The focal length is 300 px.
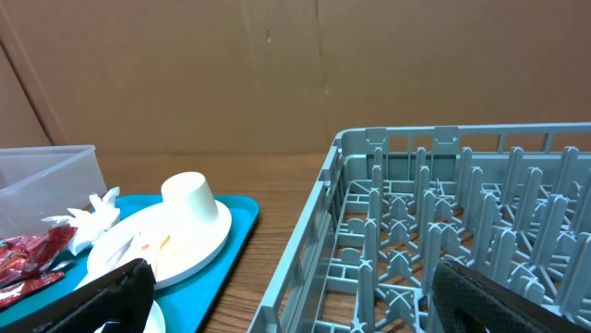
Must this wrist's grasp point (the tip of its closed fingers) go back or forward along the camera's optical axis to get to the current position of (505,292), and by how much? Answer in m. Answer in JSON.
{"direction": "back", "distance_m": 0.026}

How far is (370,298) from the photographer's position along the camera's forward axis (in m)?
0.26

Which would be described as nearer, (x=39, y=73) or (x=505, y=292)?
(x=505, y=292)

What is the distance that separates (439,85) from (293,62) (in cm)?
27.0

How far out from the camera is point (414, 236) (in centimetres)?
37.1

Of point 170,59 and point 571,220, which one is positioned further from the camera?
point 170,59

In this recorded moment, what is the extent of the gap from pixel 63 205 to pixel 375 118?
58.4 centimetres

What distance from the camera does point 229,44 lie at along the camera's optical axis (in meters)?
0.60

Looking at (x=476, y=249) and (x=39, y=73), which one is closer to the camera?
(x=476, y=249)

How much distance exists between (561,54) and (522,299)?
1.902 ft

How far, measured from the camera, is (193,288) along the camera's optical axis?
337mm

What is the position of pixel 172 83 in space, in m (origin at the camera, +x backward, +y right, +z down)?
(-0.670, -0.271, -0.183)

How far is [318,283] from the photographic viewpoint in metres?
0.28

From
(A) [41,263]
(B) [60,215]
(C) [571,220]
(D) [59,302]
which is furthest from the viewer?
(B) [60,215]

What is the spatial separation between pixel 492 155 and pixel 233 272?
1.218 ft

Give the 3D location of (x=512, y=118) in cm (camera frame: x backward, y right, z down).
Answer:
(-52.3, 38.8, -8.2)

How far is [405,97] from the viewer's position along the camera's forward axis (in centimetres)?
55.4

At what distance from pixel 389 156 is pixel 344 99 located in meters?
0.18

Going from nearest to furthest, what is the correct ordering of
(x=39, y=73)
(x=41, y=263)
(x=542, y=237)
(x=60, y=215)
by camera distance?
1. (x=542, y=237)
2. (x=41, y=263)
3. (x=60, y=215)
4. (x=39, y=73)

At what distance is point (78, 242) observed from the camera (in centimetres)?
40.5

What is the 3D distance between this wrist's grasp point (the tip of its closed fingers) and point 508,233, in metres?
0.25

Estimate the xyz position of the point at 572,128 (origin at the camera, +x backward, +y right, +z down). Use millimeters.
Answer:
(-362, 342, -45)

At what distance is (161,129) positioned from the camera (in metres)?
0.74

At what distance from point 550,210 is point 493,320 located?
28.0cm

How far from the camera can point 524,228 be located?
1.114ft

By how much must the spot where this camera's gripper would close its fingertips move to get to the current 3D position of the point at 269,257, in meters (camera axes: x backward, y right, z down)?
(-0.276, -0.029, 0.080)

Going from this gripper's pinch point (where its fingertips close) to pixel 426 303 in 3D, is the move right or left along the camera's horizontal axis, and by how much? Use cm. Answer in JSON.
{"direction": "right", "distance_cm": 12.0}
